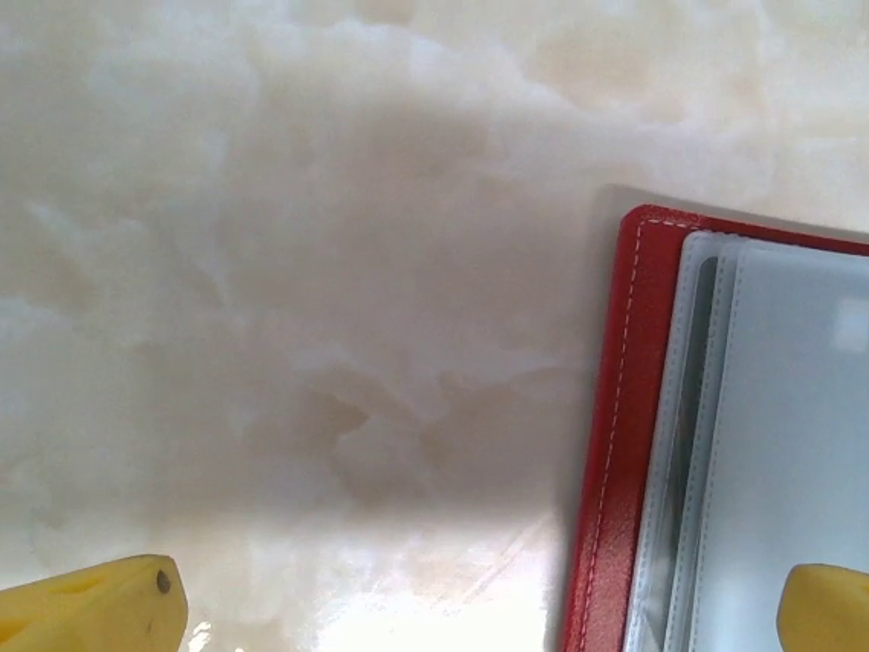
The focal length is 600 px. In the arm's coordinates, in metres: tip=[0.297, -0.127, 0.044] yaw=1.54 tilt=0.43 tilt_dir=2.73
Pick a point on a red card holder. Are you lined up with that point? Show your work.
Red card holder: at (651, 229)
Spot straight below the gripper: (455, 525)
Offset right in the image ~ 0.040 m
Offset up in the image ~ 0.062 m
Image right, in the arm's axes = (cos(yaw), sin(yaw)) = (cos(1.54), sin(1.54)) = (0.031, 1.000)
Image up, in the arm's axes = (-sin(yaw), cos(yaw)) = (-1.000, 0.031)
Move = offset right * image right + offset up * image up = 0.040 * (0.031, 1.000) + 0.062 * (-1.000, 0.031) = (-0.061, 0.042) m
Goal = tip + move = (0.297, -0.127) + (-0.061, 0.042) = (0.236, -0.085) m
Distance to move = sqrt((-0.061)**2 + 0.042**2) = 0.074 m
Lined up (within 0.02 m)? 0.074 >= 0.02, so no
